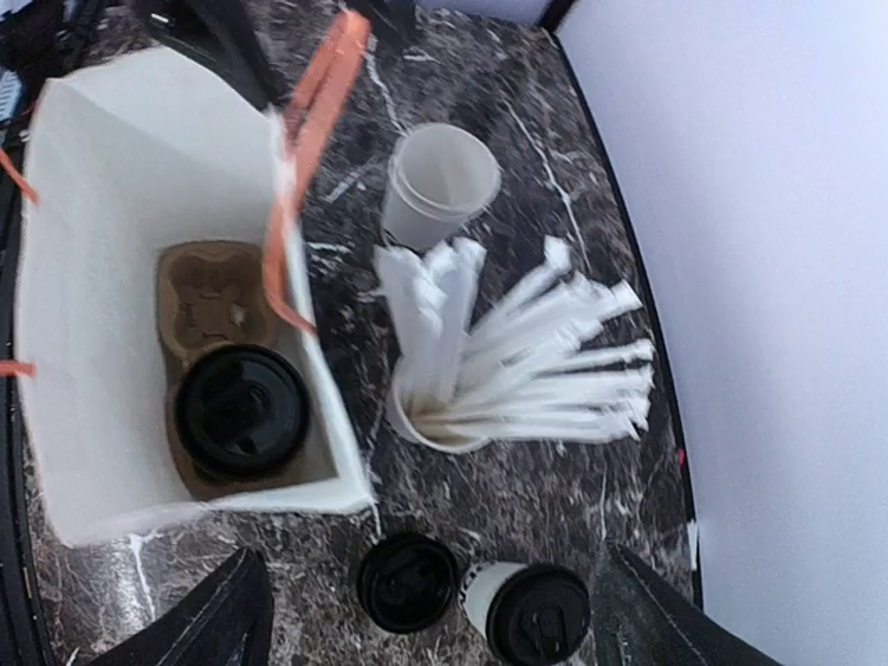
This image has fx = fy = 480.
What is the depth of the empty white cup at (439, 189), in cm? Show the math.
Real size ~ 8.5 cm
Endpoints: (388, 171), (487, 207)
Size in pixels = sqrt((487 - 388)**2 + (207 - 171)**2) = 105 px
Depth = focal length * real size / size in pixels = 480 * 8.5 / 105 = 38.9 cm
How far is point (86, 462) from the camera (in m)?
0.158
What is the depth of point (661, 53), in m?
0.503
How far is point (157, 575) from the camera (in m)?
0.329
